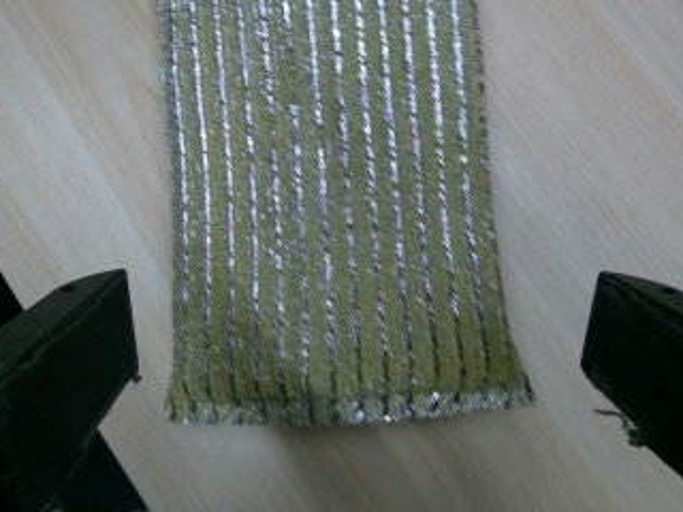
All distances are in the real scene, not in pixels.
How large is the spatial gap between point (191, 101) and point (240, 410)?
92mm

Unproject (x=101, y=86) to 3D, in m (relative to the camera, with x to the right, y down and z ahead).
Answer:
(-0.074, -0.052, 0.138)

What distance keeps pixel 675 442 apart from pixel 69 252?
14.9 cm

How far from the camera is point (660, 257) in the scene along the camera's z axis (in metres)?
0.137

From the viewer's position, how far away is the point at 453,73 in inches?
5.45

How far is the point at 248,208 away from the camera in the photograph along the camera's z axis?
0.134m

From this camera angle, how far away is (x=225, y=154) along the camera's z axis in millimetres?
136

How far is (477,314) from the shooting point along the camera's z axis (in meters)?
0.133

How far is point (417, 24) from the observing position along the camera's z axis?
139mm

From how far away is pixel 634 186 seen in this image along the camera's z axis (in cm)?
13.8

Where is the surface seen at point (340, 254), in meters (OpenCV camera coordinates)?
(0.000, 0.000, 0.134)

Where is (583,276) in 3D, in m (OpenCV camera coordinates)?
(0.069, 0.006, 0.136)

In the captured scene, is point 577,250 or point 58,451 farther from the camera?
point 577,250

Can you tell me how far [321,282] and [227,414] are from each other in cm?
4.5

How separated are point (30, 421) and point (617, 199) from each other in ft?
0.489

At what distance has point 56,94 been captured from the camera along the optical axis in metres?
0.138

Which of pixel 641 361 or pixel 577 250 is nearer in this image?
pixel 641 361

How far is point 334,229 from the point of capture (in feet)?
0.440

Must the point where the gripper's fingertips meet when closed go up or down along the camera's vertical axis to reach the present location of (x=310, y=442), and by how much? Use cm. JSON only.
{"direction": "down", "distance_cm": 4.7}

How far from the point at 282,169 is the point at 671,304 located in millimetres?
97

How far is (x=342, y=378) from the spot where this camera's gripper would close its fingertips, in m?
0.033

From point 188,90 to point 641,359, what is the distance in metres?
0.131

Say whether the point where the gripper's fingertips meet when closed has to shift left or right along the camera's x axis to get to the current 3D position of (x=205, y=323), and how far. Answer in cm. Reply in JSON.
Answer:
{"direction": "left", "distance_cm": 4.2}

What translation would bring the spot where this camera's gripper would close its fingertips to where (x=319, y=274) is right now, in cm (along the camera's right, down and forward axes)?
(-0.9, -0.1, 2.1)
